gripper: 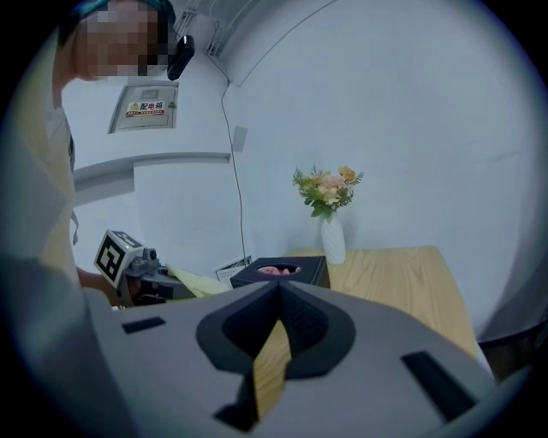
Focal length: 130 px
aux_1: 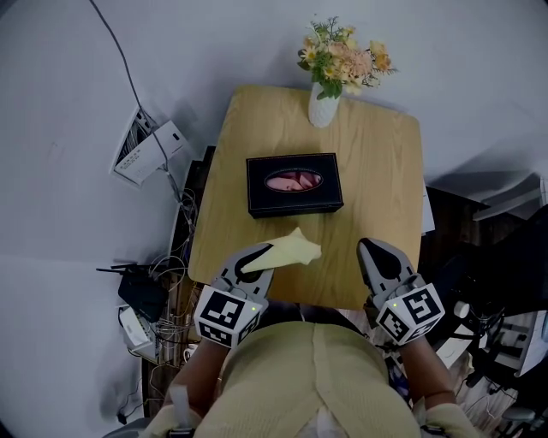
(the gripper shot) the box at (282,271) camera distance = 0.29 meters
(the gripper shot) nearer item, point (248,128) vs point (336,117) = point (336,117)
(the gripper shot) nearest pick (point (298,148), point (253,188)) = point (298,148)
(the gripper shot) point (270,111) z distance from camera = 0.69 meters
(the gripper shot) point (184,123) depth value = 0.67 meters
